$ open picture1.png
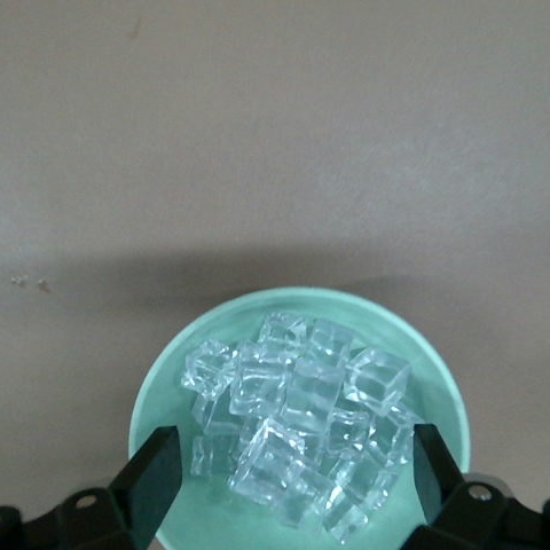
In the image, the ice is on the right.
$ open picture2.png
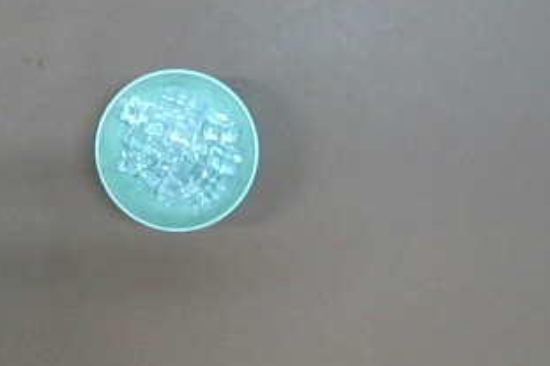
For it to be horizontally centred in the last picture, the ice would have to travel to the right.
